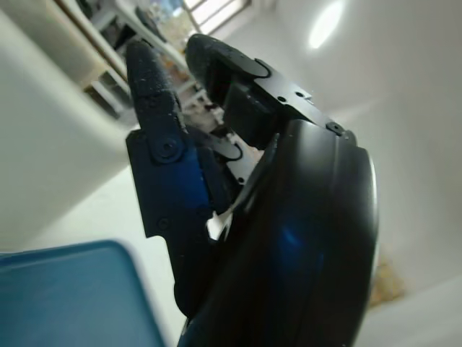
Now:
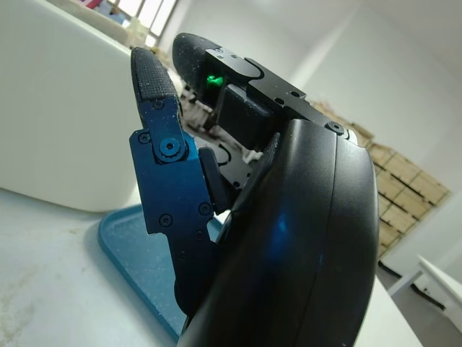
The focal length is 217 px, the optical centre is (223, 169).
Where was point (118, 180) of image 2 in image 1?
[31, 216]
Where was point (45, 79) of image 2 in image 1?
out of view
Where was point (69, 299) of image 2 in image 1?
out of view
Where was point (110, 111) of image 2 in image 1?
[42, 146]
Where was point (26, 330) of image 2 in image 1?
out of view
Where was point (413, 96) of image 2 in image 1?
[402, 195]
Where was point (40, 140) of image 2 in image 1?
out of view
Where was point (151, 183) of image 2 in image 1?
on the gripper
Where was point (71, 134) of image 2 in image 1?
out of view
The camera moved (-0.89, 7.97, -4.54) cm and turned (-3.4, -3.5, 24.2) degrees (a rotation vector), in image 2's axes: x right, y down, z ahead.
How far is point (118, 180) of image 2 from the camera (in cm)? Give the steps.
In image 1: (31, 216)
Lens distortion: small
Corrected for the turn = (31, 216) rotated by (3.4, 3.5, -24.2) degrees = (87, 268)
Parallax in y = 268 - 180 = 88 px
Pixels from centre = 268 - 169 = 99 px
Depth = (focal length · move down - pixels from centre · move ahead) / parallax = (217 · 7.97 - 99 · (-4.54)) / 88 = (1729.49 - (-449.46)) / 88 = 2178.95 / 88 = 24.8 cm
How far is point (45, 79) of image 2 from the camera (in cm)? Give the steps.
In image 1: out of view, so can't triangulate
Depth by eye ≈ 17.6 cm
